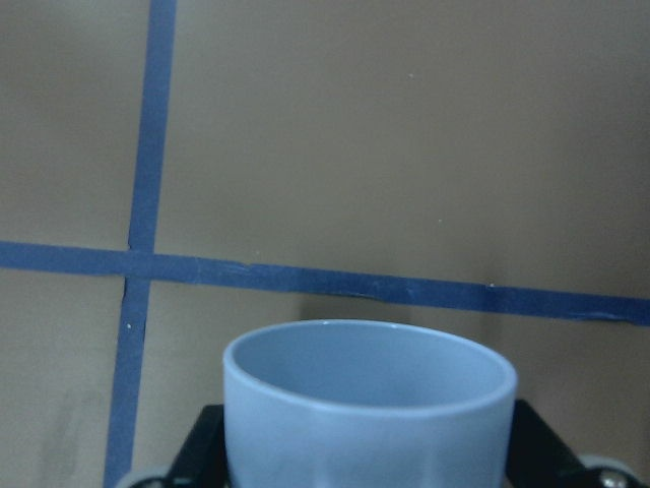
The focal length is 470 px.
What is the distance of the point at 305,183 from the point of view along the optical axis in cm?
17.4

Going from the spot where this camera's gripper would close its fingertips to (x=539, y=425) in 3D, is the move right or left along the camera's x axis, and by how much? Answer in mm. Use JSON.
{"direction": "right", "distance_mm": 46}

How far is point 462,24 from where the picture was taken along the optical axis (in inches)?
6.80

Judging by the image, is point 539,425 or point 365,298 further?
point 365,298

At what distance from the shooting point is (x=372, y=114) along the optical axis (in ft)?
0.569

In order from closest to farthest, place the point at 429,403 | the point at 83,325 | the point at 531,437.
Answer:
the point at 531,437 < the point at 429,403 < the point at 83,325

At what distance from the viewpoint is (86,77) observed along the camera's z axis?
0.177 meters

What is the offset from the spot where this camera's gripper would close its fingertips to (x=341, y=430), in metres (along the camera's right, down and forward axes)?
(-0.009, -0.017, -0.056)

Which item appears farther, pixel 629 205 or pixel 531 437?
pixel 629 205

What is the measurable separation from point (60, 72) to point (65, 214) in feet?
0.175

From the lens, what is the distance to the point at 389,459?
10.4 cm

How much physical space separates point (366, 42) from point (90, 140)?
0.109 metres

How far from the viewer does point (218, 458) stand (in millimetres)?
132

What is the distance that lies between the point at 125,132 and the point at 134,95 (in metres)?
0.014

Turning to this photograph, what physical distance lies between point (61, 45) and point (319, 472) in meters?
0.175

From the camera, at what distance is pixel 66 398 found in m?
0.175

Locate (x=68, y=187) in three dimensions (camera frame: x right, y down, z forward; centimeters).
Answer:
(-9.6, -2.2, 17.6)

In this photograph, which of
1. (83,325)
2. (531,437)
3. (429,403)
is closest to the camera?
(531,437)

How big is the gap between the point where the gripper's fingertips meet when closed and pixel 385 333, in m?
0.029

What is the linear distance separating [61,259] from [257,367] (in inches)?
3.40

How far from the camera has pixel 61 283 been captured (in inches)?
6.92

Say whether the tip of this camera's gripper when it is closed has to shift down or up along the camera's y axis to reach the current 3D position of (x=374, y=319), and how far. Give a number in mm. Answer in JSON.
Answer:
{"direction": "up", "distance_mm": 31}

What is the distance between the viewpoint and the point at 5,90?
0.582 feet

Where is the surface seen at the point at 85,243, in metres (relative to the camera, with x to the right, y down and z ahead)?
(-0.090, -0.001, 0.176)

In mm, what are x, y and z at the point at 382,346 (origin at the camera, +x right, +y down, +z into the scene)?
(19, 35, 162)

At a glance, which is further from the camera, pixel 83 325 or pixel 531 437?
pixel 83 325

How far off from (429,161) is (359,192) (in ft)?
0.092
